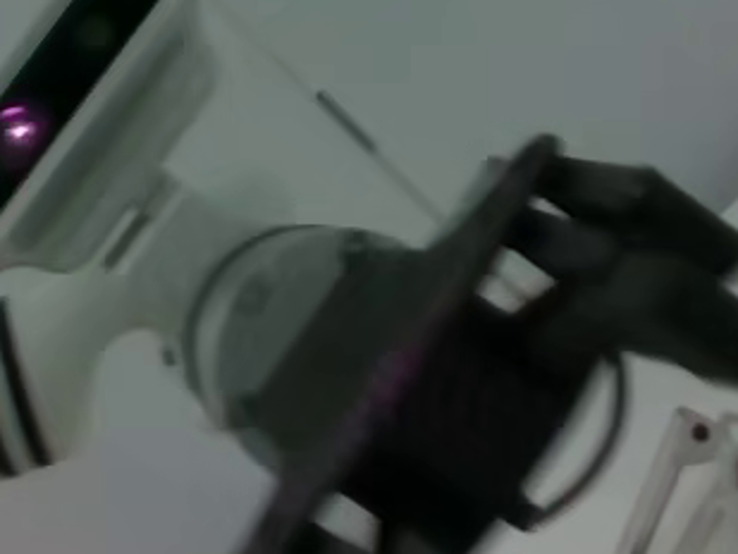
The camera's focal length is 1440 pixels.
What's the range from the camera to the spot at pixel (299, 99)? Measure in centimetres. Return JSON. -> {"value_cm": 72.3}
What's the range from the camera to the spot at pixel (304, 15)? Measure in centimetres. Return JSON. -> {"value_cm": 70.9}
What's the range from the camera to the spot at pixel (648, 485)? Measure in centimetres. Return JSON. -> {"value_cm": 61.9}
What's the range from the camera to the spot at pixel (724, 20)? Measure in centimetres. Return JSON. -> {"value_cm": 74.7}
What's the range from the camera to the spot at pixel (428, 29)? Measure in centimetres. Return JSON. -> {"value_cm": 72.2}
